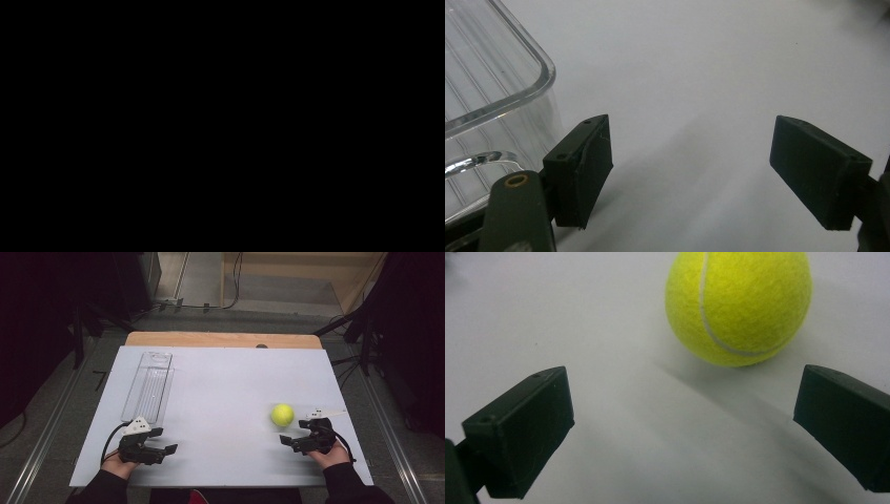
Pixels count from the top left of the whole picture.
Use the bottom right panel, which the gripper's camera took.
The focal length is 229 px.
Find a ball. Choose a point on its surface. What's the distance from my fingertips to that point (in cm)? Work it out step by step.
Where the fingertips would meet: at (685, 390), depth ≈ 11.2 cm
Ball: at (737, 304), depth ≈ 8.1 cm
Ahead = object depth − fingertip depth = 8.1 − 11.2 = -3.1 cm
Right of the fingertips ≈ 1.6 cm
Down from the fingertips ≈ -3.3 cm
Distance = √(ahead² + right² + down²) = √((-3.1)² + 1.6² + (-3.3)²) = 4.8 cm
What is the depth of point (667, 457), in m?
0.12
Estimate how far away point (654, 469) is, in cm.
11.9
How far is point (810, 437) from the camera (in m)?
0.11
